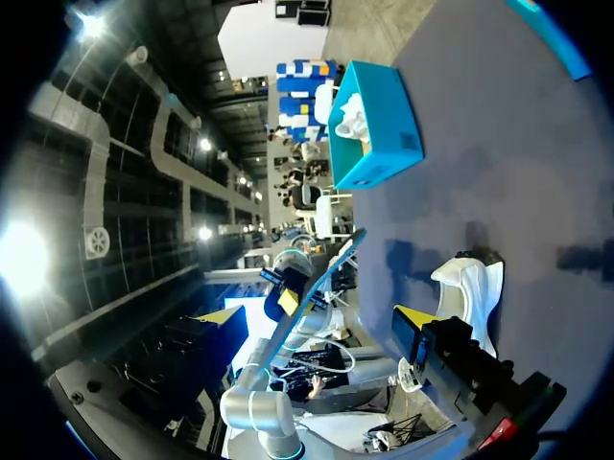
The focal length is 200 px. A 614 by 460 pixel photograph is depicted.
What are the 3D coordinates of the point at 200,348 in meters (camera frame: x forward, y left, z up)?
(0.059, 0.046, -0.044)

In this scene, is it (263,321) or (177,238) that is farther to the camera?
(177,238)

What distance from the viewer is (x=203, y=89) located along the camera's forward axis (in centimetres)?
435.0

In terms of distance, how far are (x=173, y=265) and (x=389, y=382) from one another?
5.313 meters

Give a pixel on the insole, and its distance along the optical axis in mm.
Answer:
[472, 291], 221 mm

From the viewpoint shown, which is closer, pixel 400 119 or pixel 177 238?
pixel 400 119

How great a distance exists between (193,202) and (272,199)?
8.281ft

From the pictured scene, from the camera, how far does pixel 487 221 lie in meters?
0.254

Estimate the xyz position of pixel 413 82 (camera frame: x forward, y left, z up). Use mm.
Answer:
(361, -234, 386)

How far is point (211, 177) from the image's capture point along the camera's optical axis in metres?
5.975

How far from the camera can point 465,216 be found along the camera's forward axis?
30.8 centimetres

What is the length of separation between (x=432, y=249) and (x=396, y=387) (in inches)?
98.72

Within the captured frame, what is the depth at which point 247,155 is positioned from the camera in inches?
253.34

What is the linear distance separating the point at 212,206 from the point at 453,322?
707.9 cm

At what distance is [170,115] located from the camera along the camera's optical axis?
3586mm

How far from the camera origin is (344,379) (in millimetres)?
1357

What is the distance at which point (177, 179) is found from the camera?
4.420 m

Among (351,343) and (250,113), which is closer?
(351,343)
